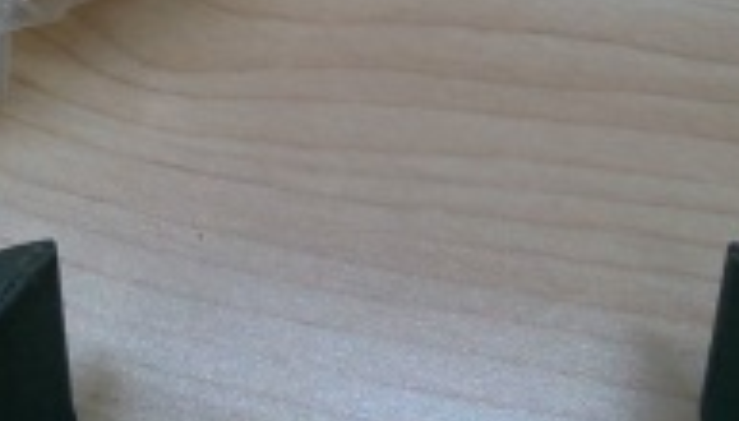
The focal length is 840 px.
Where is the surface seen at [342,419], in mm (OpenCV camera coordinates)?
(-3, 26, 102)

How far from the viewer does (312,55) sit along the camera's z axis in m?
0.131

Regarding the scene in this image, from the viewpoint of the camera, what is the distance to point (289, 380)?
0.104 m

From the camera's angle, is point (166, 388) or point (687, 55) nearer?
point (166, 388)

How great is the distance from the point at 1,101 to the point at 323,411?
68mm

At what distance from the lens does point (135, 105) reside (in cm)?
12.4

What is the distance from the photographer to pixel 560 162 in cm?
12.3

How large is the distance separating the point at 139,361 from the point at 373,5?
0.069 metres

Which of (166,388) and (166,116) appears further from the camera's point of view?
(166,116)

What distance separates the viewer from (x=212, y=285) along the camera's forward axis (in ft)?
0.360

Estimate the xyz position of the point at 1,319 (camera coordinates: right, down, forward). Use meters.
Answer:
(-0.031, 0.009, 0.068)

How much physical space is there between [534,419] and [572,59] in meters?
0.059

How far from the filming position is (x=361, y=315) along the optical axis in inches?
4.29

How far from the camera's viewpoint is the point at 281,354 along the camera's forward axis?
106 millimetres

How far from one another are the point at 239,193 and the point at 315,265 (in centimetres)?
1.6

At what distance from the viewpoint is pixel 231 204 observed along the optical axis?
0.116m

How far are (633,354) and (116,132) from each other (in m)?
0.078

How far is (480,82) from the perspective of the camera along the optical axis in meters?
0.130

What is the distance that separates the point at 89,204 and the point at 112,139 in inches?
0.45

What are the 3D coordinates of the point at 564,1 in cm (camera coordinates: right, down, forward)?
(3.2, -3.4, 14.0)

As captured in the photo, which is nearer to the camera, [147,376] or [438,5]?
[147,376]
